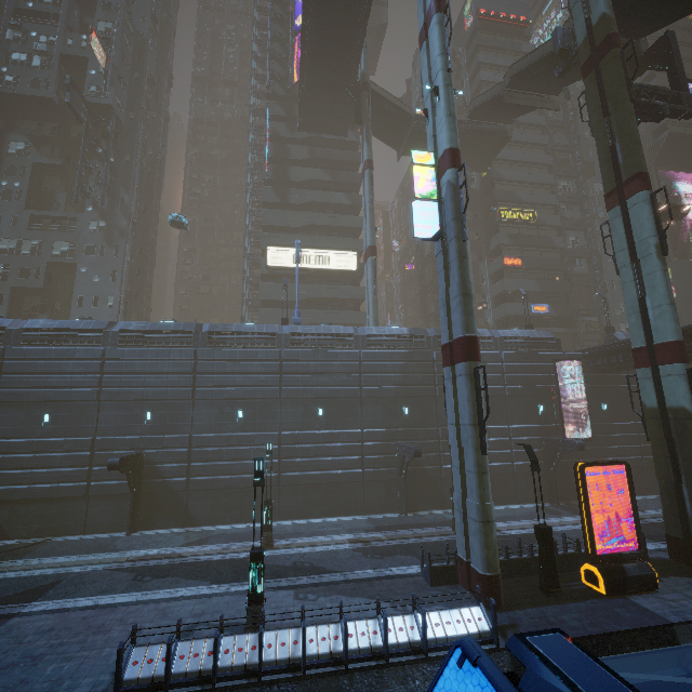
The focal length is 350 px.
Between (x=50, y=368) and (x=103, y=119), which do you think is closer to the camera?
(x=50, y=368)

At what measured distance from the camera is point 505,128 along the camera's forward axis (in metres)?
39.3

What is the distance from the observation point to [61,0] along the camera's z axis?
134ft

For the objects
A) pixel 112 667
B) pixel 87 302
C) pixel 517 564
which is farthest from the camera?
pixel 87 302

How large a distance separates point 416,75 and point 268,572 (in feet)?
219

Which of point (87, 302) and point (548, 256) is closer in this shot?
point (87, 302)

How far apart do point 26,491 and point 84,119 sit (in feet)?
129

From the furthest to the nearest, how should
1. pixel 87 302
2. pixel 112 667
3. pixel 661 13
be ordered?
pixel 87 302, pixel 661 13, pixel 112 667

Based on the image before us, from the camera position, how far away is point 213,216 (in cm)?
6775

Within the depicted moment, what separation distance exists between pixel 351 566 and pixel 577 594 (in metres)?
9.31

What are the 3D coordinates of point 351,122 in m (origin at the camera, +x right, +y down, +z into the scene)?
(0.73, -27.41, 42.47)

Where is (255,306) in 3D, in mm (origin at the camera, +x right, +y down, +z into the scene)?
(-10992, -4805, 42125)

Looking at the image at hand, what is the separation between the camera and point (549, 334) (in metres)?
30.7

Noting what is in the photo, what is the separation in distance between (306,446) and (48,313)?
34554mm

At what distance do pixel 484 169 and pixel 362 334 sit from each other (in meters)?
32.2

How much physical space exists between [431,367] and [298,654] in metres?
20.7

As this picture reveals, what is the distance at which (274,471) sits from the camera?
2412cm

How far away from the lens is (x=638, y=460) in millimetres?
28938

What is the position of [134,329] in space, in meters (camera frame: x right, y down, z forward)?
(-15.21, -1.21, 24.89)

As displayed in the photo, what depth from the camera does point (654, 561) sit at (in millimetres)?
16297

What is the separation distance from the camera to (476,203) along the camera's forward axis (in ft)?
153

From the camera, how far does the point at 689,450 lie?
15.7 metres

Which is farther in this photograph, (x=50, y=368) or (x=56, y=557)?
(x=50, y=368)
